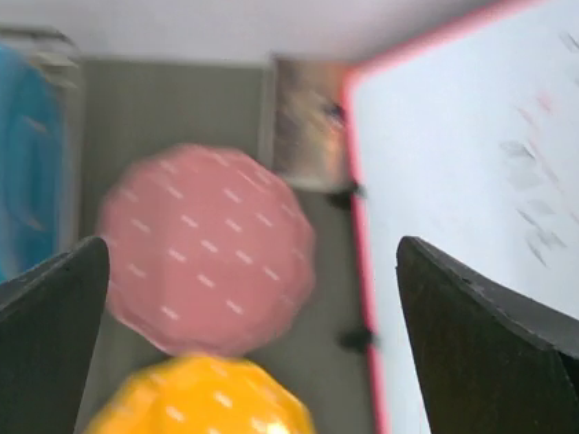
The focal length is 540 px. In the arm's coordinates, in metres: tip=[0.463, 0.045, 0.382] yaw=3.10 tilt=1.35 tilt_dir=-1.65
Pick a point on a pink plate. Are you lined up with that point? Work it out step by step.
Pink plate: at (208, 235)
Where the gripper would land, going straight down: (189, 381)
Error right in the picture ≈ 0.010 m
Error up in the picture ≈ 0.131 m
Picture right, in the arm's axes = (cos(yaw), sin(yaw)) = (cos(3.10), sin(3.10)) = (-0.999, 0.042)
Picture up, in the arm's axes = (-sin(yaw), cos(yaw)) = (-0.042, -0.999)
Move = error right × picture right + error up × picture up = 0.010 × (-0.999, 0.042) + 0.131 × (-0.042, -0.999) = (-0.015, -0.130) m
Target = tip + move = (0.463, 0.045) + (-0.015, -0.130) = (0.448, -0.085) m
Distance to move = √((-0.015)² + (-0.130)²) = 0.131 m
Lined up (within 0.02 m)? 0.131 ≥ 0.02, so no
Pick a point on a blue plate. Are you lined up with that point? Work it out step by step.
Blue plate: at (0, 122)
Where the gripper would land, going straight down: (189, 381)
Error right in the picture ≈ -0.133 m
Error up in the picture ≈ 0.128 m
Picture right, in the arm's axes = (cos(yaw), sin(yaw)) = (cos(3.10), sin(3.10)) = (-0.999, 0.042)
Picture up, in the arm's axes = (-sin(yaw), cos(yaw)) = (-0.042, -0.999)
Move = error right × picture right + error up × picture up = -0.133 × (-0.999, 0.042) + 0.128 × (-0.042, -0.999) = (0.127, -0.133) m
Target = tip + move = (0.463, 0.045) + (0.127, -0.133) = (0.590, -0.088) m
Distance to move = √(0.127² + (-0.133)²) = 0.184 m
Lined up (within 0.02 m)? 0.184 ≥ 0.02, so no
